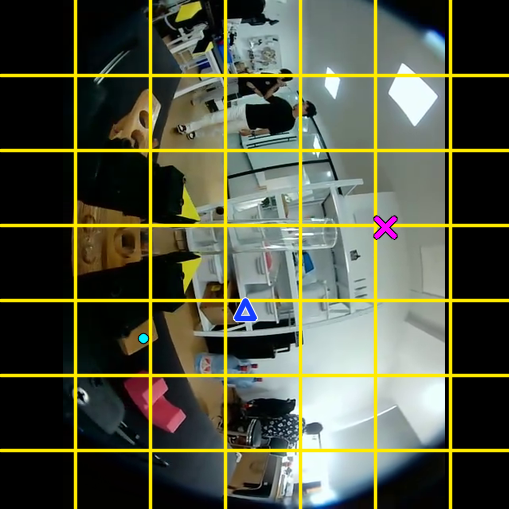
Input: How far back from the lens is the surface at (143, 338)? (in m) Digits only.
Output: 0.08
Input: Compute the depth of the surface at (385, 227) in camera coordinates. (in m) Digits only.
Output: 1.60
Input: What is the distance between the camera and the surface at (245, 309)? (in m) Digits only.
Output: 1.27
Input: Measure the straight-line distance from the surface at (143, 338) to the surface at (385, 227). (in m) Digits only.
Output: 2.22
